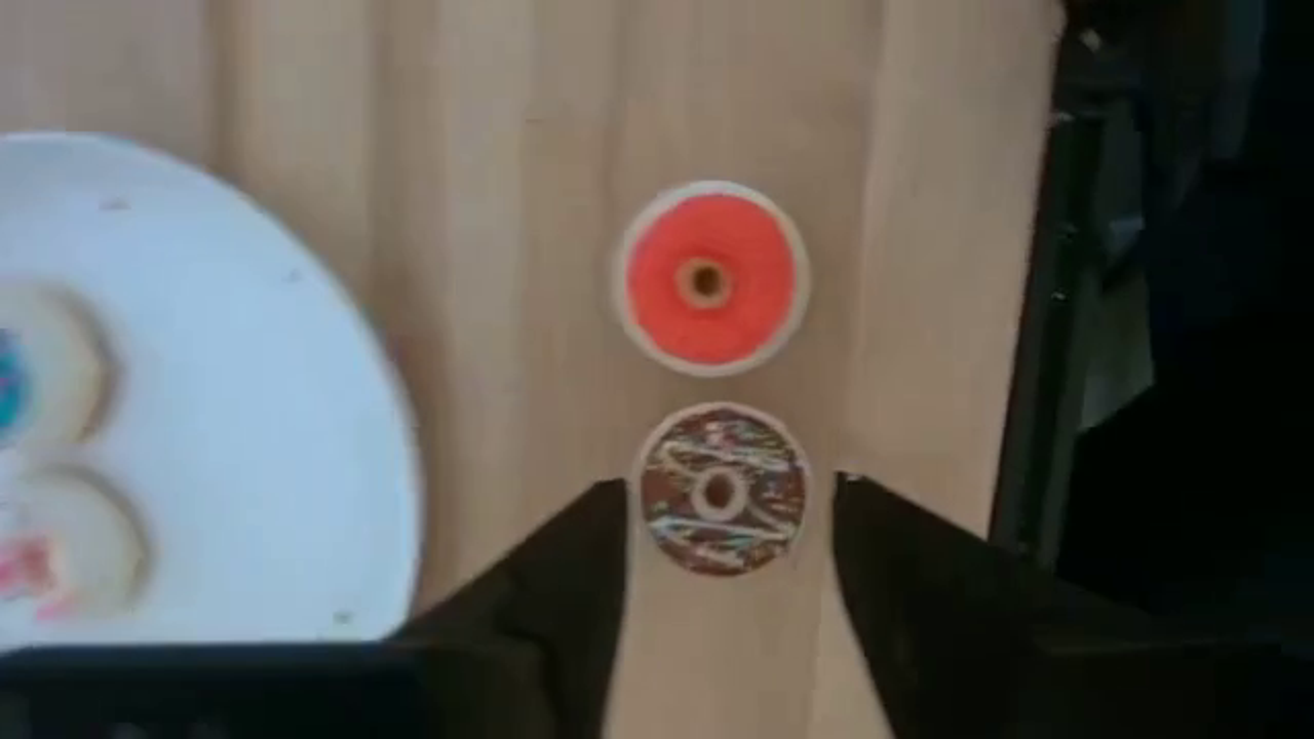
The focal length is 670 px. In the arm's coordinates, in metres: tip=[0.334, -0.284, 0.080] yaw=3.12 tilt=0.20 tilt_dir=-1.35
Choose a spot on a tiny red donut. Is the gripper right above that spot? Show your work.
Tiny red donut: pixel (713, 282)
Where the gripper would land: (713, 402)
Gap right in the image: about 0.000 m
Gap up in the image: about 0.033 m
Image right, in the arm's axes = (cos(yaw), sin(yaw)) = (cos(3.12), sin(3.12)) = (-1.000, 0.022)
Image up, in the arm's axes = (-sin(yaw), cos(yaw)) = (-0.022, -1.000)
Move = gap right * image right + gap up * image up = 0.000 * (-1.000, 0.022) + 0.033 * (-0.022, -1.000) = (-0.001, -0.033) m
Goal = tip + move = (0.334, -0.284) + (-0.001, -0.033) = (0.333, -0.317) m
Length of the move = sqrt((-0.001)^2 + (-0.033)^2) = 0.033 m
Lined up (within 0.02 m)? 0.033 >= 0.02, so no
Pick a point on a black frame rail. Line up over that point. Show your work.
Black frame rail: pixel (1037, 349)
Where the gripper would land: (713, 402)
Gap right in the image: about 0.091 m
Gap up in the image: about 0.013 m
Image right, in the arm's axes = (cos(yaw), sin(yaw)) = (cos(3.12), sin(3.12)) = (-1.000, 0.022)
Image up, in the arm's axes = (-sin(yaw), cos(yaw)) = (-0.022, -1.000)
Move = gap right * image right + gap up * image up = 0.091 * (-1.000, 0.022) + 0.013 * (-0.022, -1.000) = (-0.091, -0.011) m
Goal = tip + move = (0.334, -0.284) + (-0.091, -0.011) = (0.243, -0.295) m
Length of the move = sqrt((-0.091)^2 + (-0.011)^2) = 0.092 m
Lined up before moving (within 0.02 m)? 0.092 >= 0.02, so no
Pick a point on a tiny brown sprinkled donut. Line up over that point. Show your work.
Tiny brown sprinkled donut: pixel (719, 493)
Where the gripper would land: (713, 402)
Gap right in the image: about 0.002 m
Gap up in the image: about -0.025 m
Image right, in the arm's axes = (cos(yaw), sin(yaw)) = (cos(3.12), sin(3.12)) = (-1.000, 0.022)
Image up, in the arm's axes = (-sin(yaw), cos(yaw)) = (-0.022, -1.000)
Move = gap right * image right + gap up * image up = 0.002 * (-1.000, 0.022) + (-0.025) * (-0.022, -1.000) = (-0.001, 0.025) m
Goal = tip + move = (0.334, -0.284) + (-0.001, 0.025) = (0.333, -0.259) m
Length of the move = sqrt((-0.001)^2 + 0.025^2) = 0.025 m
Lined up before moving (within 0.02 m)? 0.025 >= 0.02, so no
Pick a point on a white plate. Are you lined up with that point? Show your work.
White plate: pixel (249, 370)
Where the gripper would land: (713, 402)
Gap right in the image: about -0.129 m
Gap up in the image: about 0.010 m
Image right, in the arm's axes = (cos(yaw), sin(yaw)) = (cos(3.12), sin(3.12)) = (-1.000, 0.022)
Image up, in the arm's axes = (-sin(yaw), cos(yaw)) = (-0.022, -1.000)
Move = gap right * image right + gap up * image up = -0.129 * (-1.000, 0.022) + 0.010 * (-0.022, -1.000) = (0.129, -0.013) m
Goal = tip + move = (0.334, -0.284) + (0.129, -0.013) = (0.463, -0.297) m
Length of the move = sqrt(0.129^2 + (-0.013)^2) = 0.130 m
Lined up (within 0.02 m)? 0.130 >= 0.02, so no
